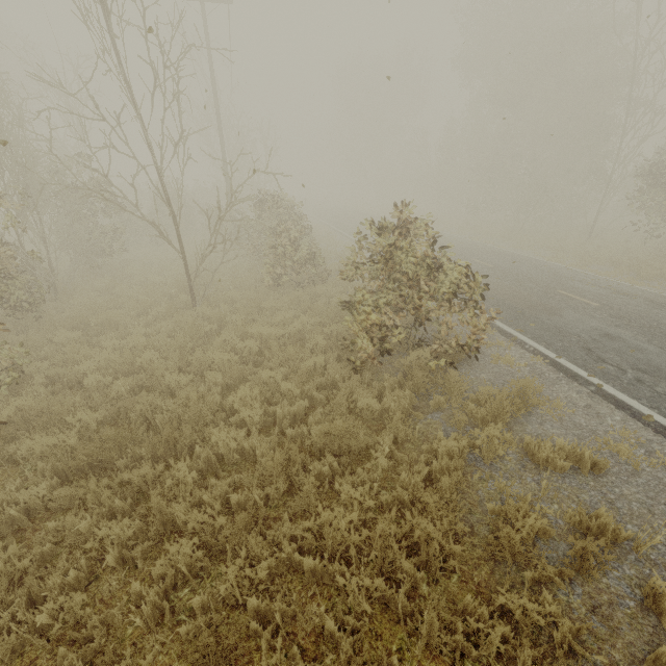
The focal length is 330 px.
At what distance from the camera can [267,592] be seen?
3555mm

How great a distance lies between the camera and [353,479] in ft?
15.2

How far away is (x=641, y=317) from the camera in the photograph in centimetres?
924

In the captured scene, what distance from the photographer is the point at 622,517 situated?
4129 mm

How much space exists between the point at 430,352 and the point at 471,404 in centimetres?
147

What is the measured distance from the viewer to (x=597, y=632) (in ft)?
10.3

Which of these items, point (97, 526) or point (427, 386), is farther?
point (427, 386)

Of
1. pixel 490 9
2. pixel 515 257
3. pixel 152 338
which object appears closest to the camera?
pixel 152 338

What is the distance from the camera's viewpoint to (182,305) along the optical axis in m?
10.9

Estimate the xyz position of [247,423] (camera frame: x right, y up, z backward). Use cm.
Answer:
(-146, -153, -566)

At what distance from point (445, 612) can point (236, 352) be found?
20.8 feet

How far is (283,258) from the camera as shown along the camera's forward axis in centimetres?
1189

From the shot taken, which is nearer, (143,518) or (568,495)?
(143,518)

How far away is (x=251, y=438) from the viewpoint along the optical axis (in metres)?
5.32

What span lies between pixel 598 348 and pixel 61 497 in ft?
34.4

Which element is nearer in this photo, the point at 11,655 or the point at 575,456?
the point at 11,655

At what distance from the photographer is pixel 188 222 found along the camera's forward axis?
896 inches

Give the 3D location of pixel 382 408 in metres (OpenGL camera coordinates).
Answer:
(0.90, -1.38, -6.08)

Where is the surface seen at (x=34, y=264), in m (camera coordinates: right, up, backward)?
(-9.61, 2.20, -10.73)

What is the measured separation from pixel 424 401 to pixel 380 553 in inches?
124

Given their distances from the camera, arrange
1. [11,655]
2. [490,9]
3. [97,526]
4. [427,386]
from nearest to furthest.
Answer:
[11,655] → [97,526] → [427,386] → [490,9]

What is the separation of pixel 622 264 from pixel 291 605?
19811 mm
